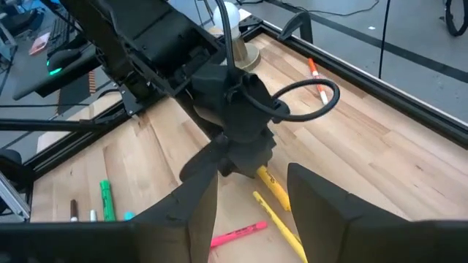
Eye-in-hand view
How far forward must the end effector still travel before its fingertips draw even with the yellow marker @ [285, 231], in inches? 6.7in.
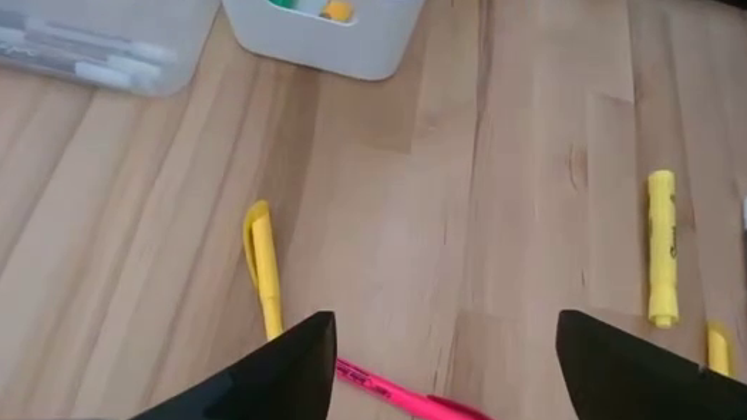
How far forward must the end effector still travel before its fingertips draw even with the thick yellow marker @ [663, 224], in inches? 8.8in.
